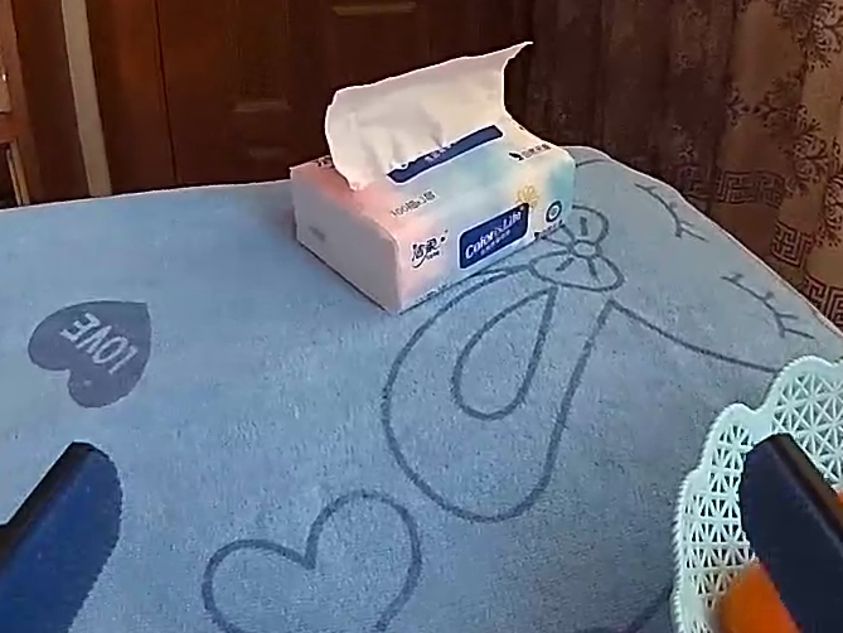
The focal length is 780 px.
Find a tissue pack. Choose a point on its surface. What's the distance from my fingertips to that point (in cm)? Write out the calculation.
Where the fingertips would meet: pixel (426, 425), depth ~ 13.1 cm
Tissue pack: pixel (489, 192), depth ~ 38.4 cm
Ahead = object depth - fingertip depth = 38.4 - 13.1 = 25.3 cm
Right of the fingertips ~ 3.1 cm
Down from the fingertips ~ -5.0 cm
Distance = sqrt(ahead**2 + right**2 + down**2) = sqrt(25.3**2 + 3.1**2 + (-5.0)**2) = 26.0 cm
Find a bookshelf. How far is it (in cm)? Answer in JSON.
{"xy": [28, 146], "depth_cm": 110.6}
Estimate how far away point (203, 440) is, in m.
0.29
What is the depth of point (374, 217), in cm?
36.1
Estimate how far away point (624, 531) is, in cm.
25.7
